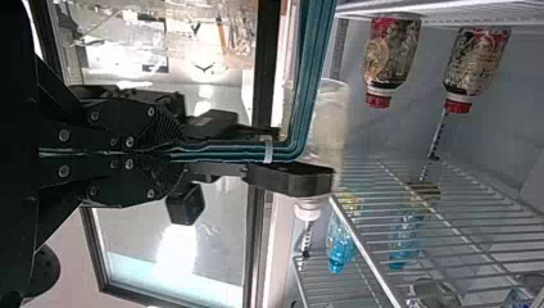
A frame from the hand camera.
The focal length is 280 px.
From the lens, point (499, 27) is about 38.9 centimetres away.
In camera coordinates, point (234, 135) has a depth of 31.3 centimetres.
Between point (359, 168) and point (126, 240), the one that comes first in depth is point (359, 168).
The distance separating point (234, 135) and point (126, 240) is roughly 77.9 centimetres.
